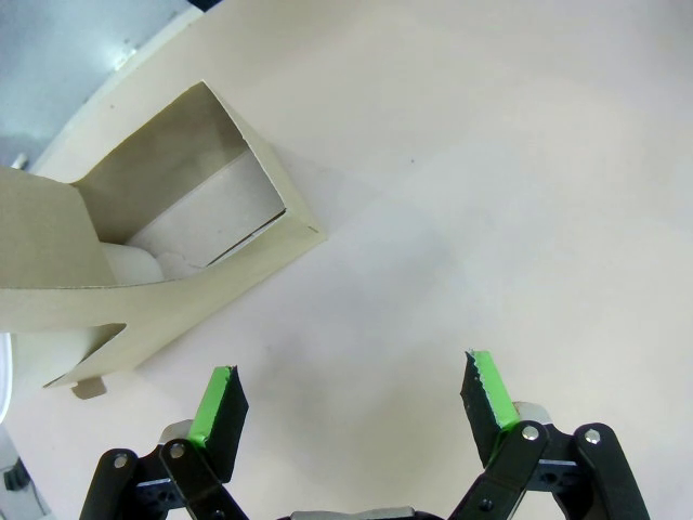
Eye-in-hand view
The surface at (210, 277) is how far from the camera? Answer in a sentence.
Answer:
The surface at (210, 277) lies at roughly 7.1 inches from the camera.
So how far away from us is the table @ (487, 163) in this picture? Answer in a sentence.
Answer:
From the viewpoint of this photo, the table @ (487, 163) is 9.3 inches away.
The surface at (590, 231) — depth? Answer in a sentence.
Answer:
Relative to the camera, the surface at (590, 231) sits at a depth of 8.8 inches.
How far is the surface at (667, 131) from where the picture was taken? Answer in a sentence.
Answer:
The camera sees the surface at (667, 131) at a depth of 8.5 inches.
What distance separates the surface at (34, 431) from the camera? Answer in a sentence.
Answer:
The distance from the camera to the surface at (34, 431) comes out to 10.6 inches.
